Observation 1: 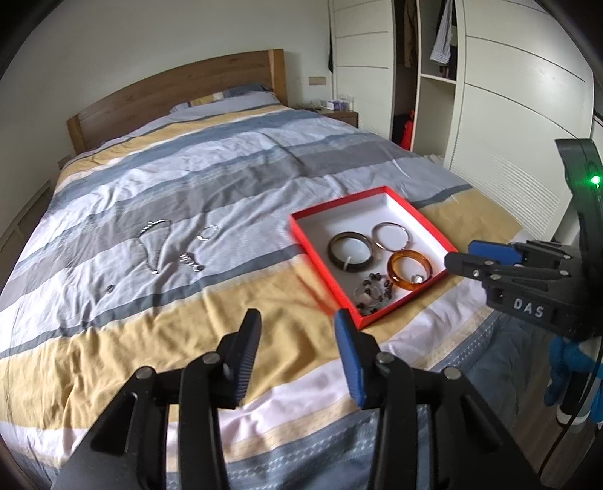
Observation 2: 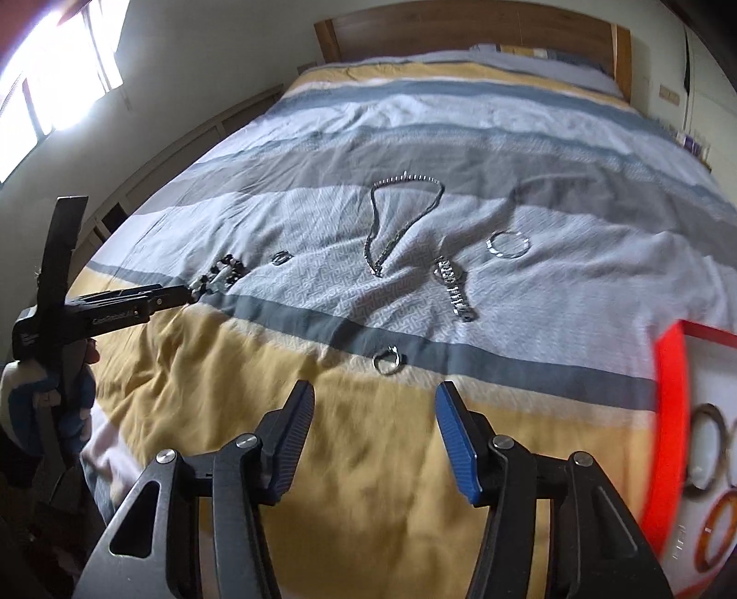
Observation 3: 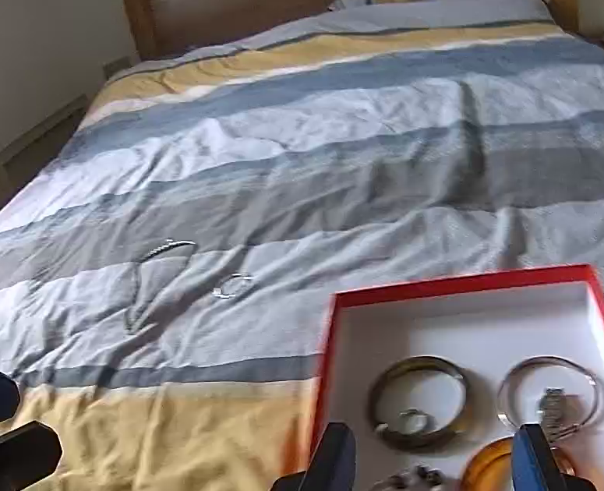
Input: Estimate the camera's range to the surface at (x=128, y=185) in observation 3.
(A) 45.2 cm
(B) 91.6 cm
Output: (B) 91.6 cm
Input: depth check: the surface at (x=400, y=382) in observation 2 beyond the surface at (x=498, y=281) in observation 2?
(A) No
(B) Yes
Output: (A) No
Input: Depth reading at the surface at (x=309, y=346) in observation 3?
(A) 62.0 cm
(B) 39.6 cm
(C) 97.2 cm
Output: (B) 39.6 cm
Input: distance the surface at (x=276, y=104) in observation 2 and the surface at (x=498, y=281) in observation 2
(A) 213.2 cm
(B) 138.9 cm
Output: (B) 138.9 cm
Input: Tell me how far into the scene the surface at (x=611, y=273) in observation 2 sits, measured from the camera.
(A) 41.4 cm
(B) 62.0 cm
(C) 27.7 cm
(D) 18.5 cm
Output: (D) 18.5 cm
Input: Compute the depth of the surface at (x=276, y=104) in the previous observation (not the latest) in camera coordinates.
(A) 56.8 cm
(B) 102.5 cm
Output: (B) 102.5 cm
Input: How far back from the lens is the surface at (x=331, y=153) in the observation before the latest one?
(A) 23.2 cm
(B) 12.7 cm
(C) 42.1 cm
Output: (C) 42.1 cm
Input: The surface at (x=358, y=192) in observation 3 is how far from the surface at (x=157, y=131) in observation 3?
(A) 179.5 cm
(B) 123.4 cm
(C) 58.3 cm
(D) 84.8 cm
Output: (D) 84.8 cm
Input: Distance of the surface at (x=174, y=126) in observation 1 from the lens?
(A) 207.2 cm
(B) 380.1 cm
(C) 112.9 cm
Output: (C) 112.9 cm
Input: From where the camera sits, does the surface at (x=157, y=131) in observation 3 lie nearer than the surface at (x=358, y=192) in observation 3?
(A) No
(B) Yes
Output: (A) No
